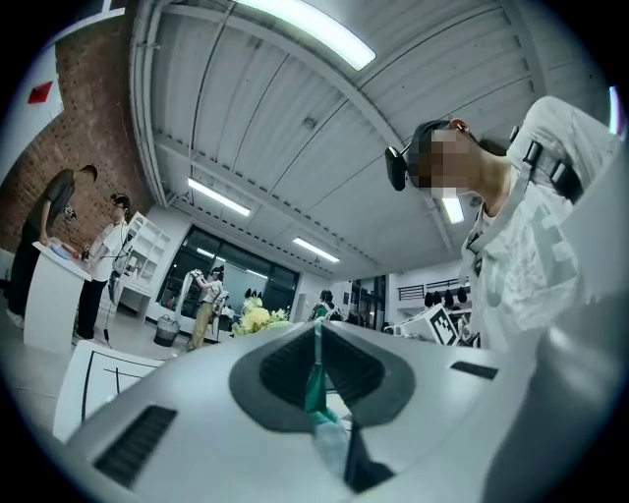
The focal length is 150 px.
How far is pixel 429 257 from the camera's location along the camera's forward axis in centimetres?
302.2

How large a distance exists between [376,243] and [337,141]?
230.3 centimetres

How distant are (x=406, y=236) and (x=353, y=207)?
134.4 centimetres

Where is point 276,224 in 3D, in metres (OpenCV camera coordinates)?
(-0.877, -0.590, 3.269)

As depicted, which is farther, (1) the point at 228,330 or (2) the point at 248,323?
(1) the point at 228,330

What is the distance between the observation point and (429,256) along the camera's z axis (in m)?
3.03

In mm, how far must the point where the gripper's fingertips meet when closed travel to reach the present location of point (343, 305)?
5861

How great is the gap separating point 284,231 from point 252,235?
3.684 ft

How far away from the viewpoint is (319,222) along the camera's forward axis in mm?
2937

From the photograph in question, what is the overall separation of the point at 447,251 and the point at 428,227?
104.7cm

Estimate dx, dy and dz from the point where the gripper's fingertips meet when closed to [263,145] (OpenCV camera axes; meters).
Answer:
(-0.683, -1.429, 1.545)

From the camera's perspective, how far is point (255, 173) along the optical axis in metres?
2.08

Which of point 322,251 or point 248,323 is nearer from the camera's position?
point 248,323

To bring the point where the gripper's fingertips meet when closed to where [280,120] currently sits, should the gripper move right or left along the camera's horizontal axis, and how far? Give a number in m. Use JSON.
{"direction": "left", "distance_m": 0.403}

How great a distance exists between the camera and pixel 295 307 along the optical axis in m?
4.38

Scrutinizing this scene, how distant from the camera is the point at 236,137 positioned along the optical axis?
1.55 meters

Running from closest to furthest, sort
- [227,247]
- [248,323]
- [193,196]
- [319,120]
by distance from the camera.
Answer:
1. [248,323]
2. [319,120]
3. [193,196]
4. [227,247]

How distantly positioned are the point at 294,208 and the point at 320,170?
0.97m

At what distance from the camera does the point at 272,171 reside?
2.02 metres

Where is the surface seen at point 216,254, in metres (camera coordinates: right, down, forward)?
(-2.657, 0.120, 3.574)

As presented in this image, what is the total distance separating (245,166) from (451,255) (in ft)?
14.48

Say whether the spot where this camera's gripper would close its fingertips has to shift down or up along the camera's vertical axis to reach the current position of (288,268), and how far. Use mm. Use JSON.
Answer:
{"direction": "down", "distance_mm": 543}

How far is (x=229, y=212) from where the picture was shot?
314.0 centimetres

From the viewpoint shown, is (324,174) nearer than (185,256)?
Yes

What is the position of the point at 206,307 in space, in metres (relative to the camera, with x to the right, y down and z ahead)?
(-1.862, 0.972, 2.128)

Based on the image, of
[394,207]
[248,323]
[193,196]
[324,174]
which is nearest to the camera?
[248,323]

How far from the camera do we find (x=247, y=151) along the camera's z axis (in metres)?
1.75
